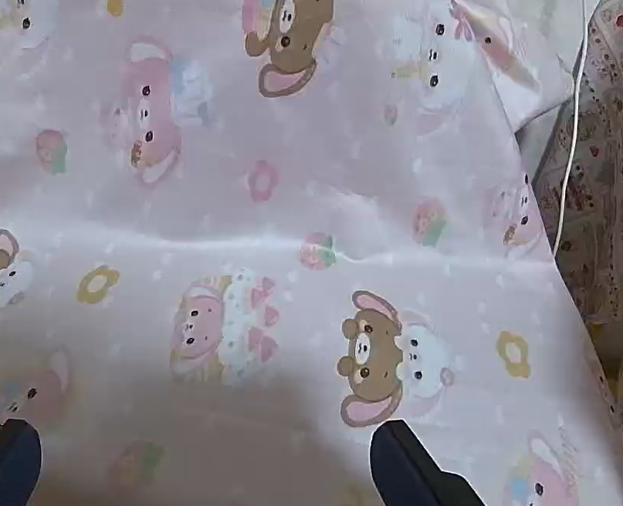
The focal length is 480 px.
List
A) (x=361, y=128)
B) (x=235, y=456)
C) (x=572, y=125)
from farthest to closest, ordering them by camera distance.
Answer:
(x=572, y=125)
(x=361, y=128)
(x=235, y=456)

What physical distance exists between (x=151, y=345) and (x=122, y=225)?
104 mm

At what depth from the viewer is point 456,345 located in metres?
0.270

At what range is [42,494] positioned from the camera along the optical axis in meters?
0.176

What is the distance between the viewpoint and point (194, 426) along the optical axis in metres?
0.209

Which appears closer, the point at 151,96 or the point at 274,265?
the point at 151,96

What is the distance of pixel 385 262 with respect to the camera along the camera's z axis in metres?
0.322

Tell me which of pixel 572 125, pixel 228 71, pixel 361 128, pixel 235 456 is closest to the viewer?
pixel 235 456

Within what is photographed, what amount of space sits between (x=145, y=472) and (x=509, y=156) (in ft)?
0.956

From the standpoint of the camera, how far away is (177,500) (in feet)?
0.583

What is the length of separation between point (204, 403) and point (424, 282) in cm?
16.6

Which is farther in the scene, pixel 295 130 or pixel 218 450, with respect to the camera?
pixel 295 130

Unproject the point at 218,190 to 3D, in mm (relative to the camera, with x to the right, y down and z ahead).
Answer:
(-59, -41, 299)

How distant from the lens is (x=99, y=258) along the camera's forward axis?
11.72 inches

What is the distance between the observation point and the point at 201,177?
0.966 feet

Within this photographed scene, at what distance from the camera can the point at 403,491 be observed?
0.093 m

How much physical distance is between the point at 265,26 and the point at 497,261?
0.222m

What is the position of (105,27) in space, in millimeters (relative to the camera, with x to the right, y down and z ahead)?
(-119, -144, 250)

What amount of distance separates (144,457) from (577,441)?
0.754 ft

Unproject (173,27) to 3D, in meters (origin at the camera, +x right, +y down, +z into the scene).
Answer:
(-0.075, -0.137, 0.252)

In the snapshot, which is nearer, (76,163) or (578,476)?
(578,476)

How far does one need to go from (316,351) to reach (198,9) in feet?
0.678

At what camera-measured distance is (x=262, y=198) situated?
306 mm
